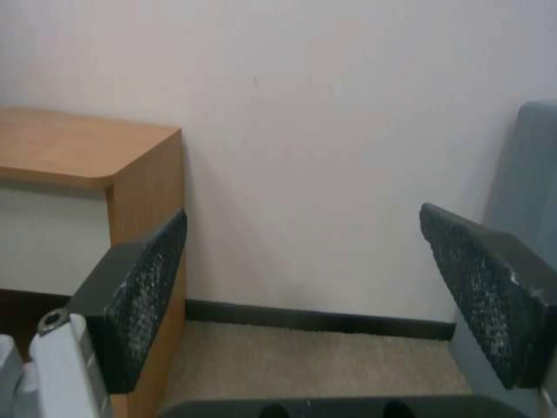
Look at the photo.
Camera distance of the surface at (203, 324) (inches)? Number only.

34.0

What is the Euclidean distance between the surface at (442, 22) and the surface at (295, 80) (inches)? Number only.

14.2

depth from camera for the surface at (344, 170)
[inches] Number only.

29.7

Please tell me the depth of the surface at (378, 305) as seen from the camera. [inches] Number only.

34.8

Roughly how far is the surface at (508, 111) from the surface at (344, 170) in the actual scene (inches)? Number only.

17.1

distance camera the surface at (344, 268)
[inches] Number only.

33.2

How far are the surface at (378, 305) and the surface at (203, 324) from each other (inches)? Number only.

21.5

what depth is the surface at (442, 22) at
[inches] Number only.

25.8

